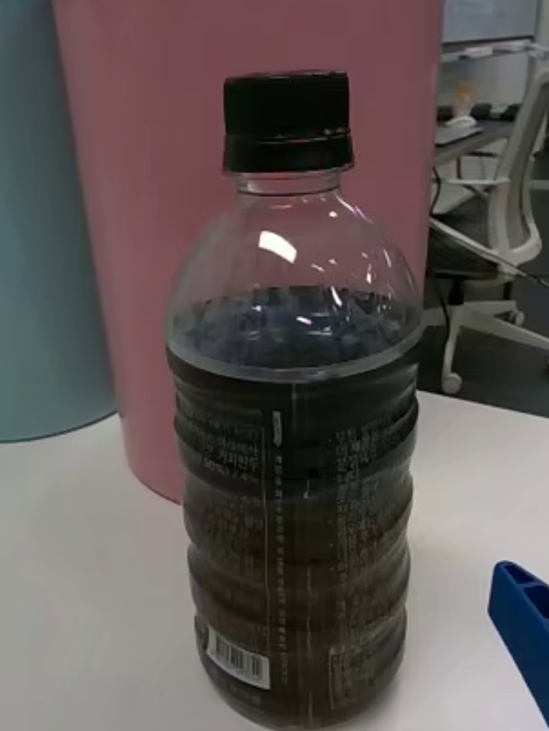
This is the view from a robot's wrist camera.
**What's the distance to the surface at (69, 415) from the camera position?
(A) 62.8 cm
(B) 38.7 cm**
(B)

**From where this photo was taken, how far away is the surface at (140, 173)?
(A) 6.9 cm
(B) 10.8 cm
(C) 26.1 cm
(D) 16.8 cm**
(C)

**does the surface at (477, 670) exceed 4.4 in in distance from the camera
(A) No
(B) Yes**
(B)

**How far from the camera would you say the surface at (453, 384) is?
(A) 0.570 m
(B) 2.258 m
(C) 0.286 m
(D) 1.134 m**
(B)

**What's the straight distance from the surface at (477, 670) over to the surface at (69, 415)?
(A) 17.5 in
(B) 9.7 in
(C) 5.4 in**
(B)

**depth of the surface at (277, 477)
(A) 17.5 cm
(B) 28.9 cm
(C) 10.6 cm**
(A)

